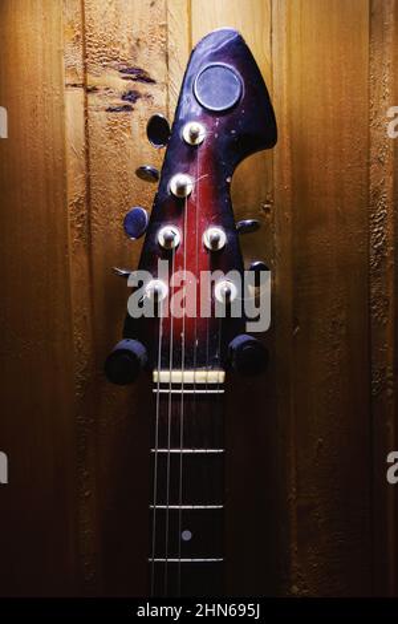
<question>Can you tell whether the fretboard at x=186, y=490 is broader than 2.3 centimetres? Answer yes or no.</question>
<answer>yes</answer>
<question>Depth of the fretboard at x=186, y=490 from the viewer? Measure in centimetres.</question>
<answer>Roughly 50.9 centimetres from the viewpoint.</answer>
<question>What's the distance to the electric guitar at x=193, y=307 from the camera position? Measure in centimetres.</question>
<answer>The electric guitar at x=193, y=307 sits about 50.8 centimetres away.</answer>
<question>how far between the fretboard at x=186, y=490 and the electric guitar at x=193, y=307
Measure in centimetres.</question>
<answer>roughly 11.1 centimetres</answer>
